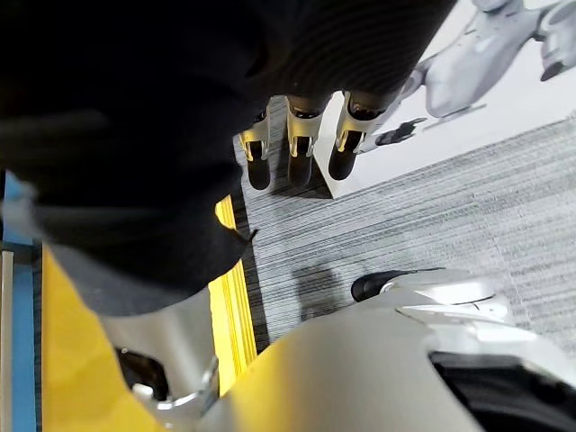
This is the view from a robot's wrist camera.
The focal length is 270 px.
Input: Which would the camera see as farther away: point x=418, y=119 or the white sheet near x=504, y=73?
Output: point x=418, y=119
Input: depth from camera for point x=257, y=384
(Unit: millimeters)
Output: 93 mm
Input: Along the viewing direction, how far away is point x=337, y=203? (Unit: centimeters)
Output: 58.4 cm
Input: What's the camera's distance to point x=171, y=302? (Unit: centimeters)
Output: 6.1 cm
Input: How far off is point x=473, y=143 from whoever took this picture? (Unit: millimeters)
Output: 481 mm
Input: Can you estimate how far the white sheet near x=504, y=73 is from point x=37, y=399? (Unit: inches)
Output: 46.7 in
